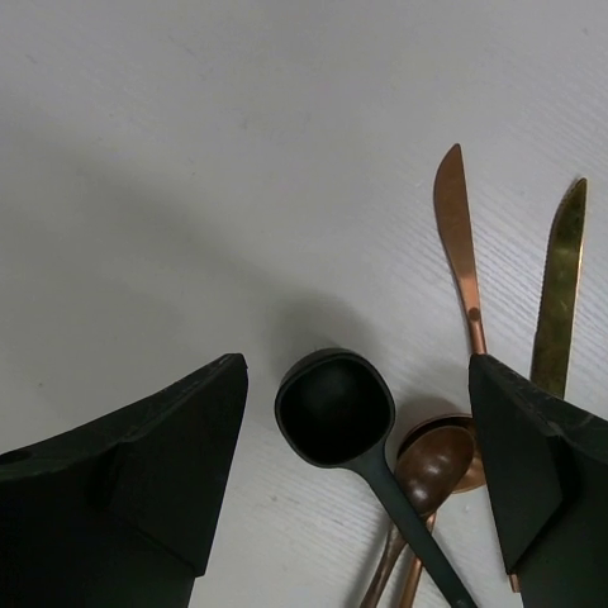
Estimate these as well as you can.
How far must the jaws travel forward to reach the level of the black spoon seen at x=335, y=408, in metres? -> The black spoon seen at x=335, y=408 is 0.017 metres ahead.
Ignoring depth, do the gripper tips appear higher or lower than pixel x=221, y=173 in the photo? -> The gripper tips are lower in the photo.
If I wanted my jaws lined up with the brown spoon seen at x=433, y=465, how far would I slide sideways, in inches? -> Close to 1.2 inches to the right.
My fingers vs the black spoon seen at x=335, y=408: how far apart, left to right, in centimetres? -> 1.0 centimetres to the left, more or less.
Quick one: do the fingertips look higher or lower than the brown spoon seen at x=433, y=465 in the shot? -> In the shot, the fingertips appear higher than the brown spoon seen at x=433, y=465.
